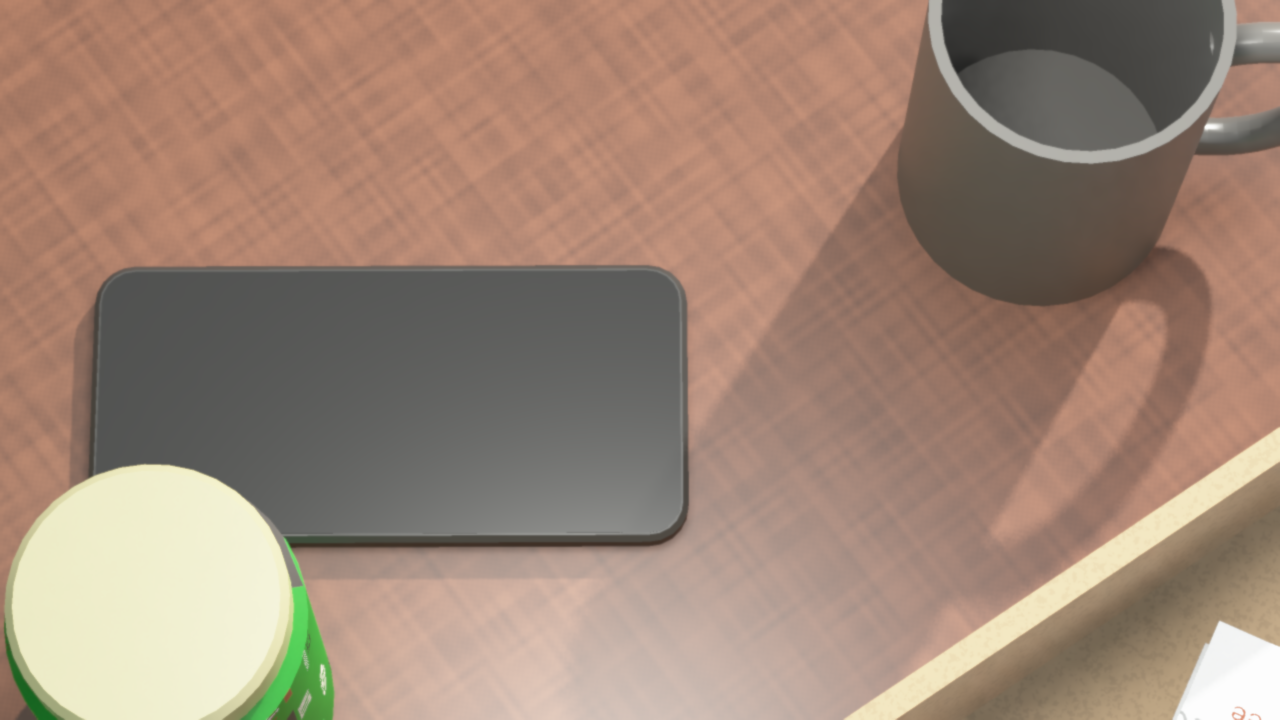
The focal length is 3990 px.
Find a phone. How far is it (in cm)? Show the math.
Position in the image: (407, 398)
Edge pixels: (91, 407), (687, 405)
Span in pixels = sqrt((687 - 91)^2 + (407 - 405)^2) = 596 px
Real span ≈ 15.3 cm
Distance = focal length * real span / span in pixels = 3990 * 15.3 / 596 = 102.4 cm
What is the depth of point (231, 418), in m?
1.023
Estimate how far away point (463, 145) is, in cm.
105.4
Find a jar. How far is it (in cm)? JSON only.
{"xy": [162, 607], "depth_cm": 89.9}
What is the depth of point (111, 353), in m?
1.028
